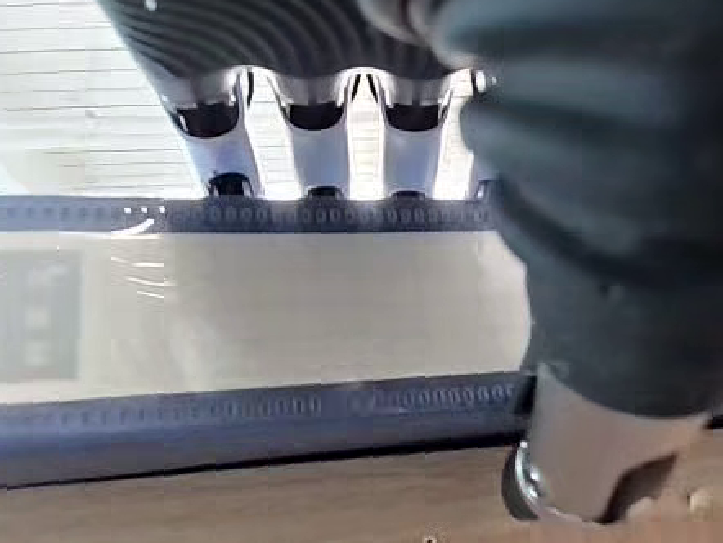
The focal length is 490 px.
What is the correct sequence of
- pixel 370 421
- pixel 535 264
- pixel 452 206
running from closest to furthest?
pixel 535 264 < pixel 370 421 < pixel 452 206

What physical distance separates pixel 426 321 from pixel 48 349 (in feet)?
0.225

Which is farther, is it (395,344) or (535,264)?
(395,344)

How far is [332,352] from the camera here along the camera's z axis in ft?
0.310

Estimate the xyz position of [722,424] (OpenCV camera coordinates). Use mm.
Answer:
(68, 28, 87)

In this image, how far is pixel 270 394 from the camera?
90mm

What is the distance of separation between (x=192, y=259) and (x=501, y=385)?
0.216ft

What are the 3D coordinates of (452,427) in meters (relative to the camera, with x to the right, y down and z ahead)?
(0.018, 0.031, 0.094)

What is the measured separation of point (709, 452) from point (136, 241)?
11.3 cm

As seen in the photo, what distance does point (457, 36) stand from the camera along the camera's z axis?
5.6cm

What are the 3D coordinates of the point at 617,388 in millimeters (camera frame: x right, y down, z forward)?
(35, 16, 65)

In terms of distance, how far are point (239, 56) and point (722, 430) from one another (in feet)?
0.342

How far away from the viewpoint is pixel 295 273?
3.98 inches

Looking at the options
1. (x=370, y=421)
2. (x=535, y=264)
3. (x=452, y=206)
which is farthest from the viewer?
(x=452, y=206)

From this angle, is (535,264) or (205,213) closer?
(535,264)

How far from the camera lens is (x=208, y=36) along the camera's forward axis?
7.6cm

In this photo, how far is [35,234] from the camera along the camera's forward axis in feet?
0.316

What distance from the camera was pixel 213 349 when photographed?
0.303ft

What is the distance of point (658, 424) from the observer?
66 mm

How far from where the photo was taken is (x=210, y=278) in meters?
0.099

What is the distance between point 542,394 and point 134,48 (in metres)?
0.082

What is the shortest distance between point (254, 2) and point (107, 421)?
6.8 centimetres
